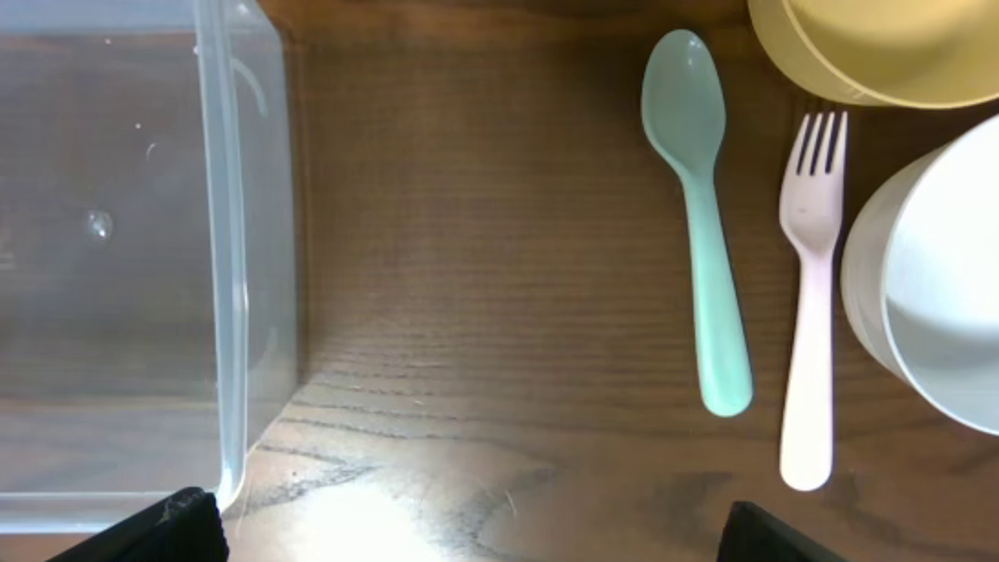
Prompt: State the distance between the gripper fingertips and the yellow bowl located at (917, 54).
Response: About 10.8 in from the yellow bowl located at (917, 54).

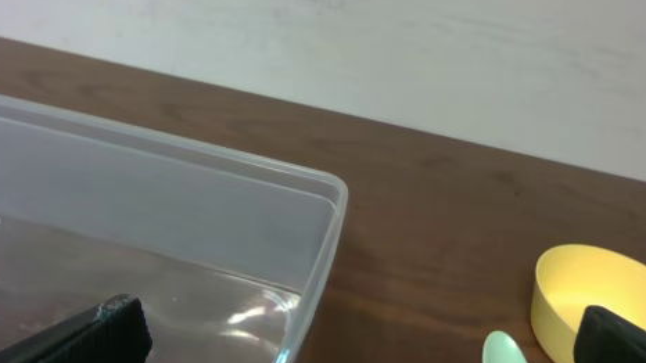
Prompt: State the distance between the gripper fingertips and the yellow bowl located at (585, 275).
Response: About 12.9 in from the yellow bowl located at (585, 275).

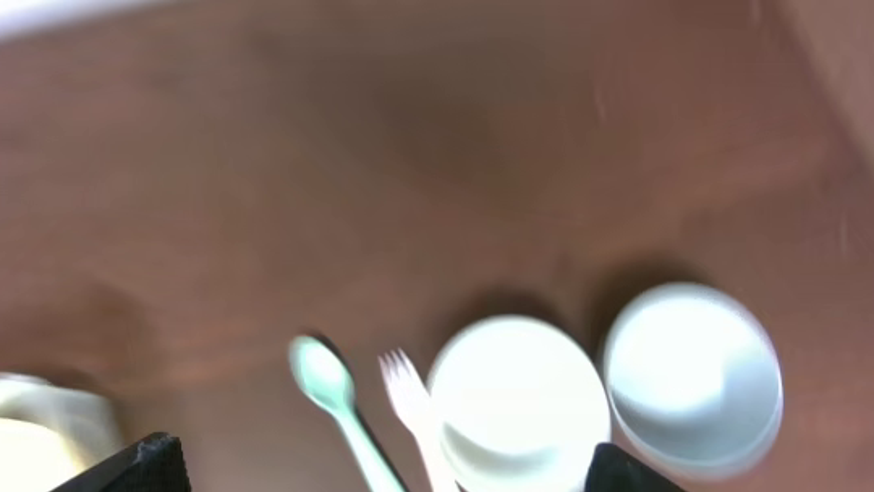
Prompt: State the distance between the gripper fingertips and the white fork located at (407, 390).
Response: About 11.9 in from the white fork located at (407, 390).

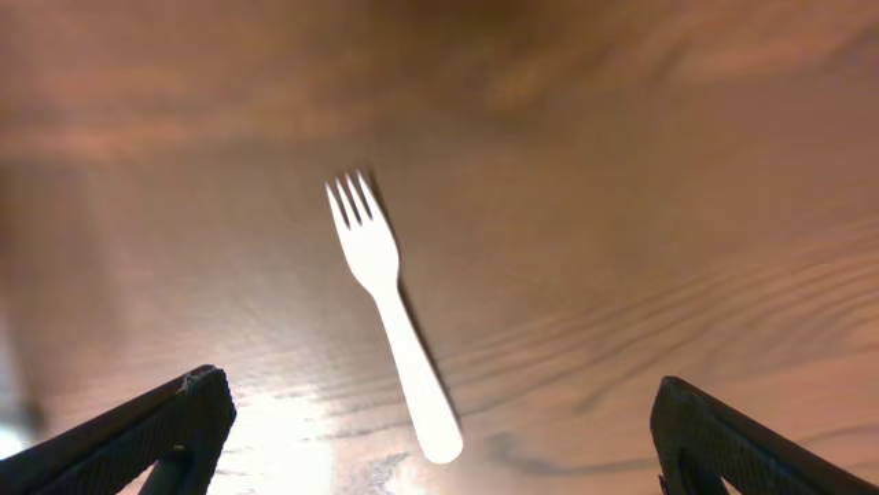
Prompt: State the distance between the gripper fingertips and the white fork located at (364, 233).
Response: About 5.8 in from the white fork located at (364, 233).

